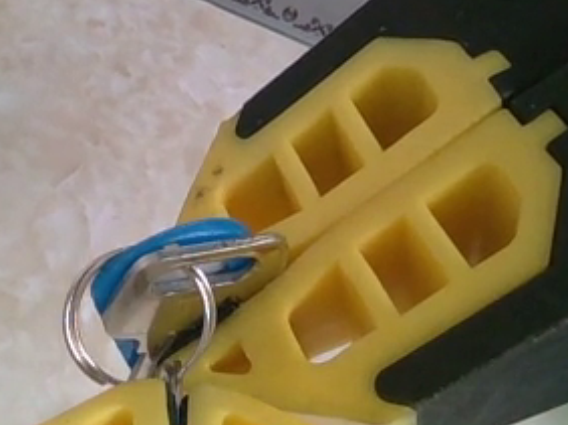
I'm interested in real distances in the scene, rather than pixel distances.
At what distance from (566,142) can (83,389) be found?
1.024 ft

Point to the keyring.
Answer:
(69, 327)

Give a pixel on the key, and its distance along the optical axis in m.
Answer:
(186,236), 0.099 m

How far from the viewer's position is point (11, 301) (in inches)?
14.98

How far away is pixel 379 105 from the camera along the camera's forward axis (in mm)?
116

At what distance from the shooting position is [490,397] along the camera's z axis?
0.109m

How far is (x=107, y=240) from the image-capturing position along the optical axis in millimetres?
427

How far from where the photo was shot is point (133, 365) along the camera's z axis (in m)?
0.116

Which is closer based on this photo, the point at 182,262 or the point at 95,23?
the point at 182,262

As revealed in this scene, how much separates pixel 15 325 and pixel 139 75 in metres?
0.209

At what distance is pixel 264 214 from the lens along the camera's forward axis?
12.5 centimetres

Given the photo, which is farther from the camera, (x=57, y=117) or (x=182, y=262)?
(x=57, y=117)

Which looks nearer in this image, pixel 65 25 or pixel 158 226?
pixel 158 226

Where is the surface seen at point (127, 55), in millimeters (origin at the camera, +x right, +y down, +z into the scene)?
(-107, -107, 529)

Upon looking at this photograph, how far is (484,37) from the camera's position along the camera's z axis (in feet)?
0.356

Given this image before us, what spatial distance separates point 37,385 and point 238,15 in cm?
37.1

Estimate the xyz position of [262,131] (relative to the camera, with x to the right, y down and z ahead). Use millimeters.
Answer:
(-3, -12, 119)

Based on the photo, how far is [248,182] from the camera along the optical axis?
12.0 centimetres
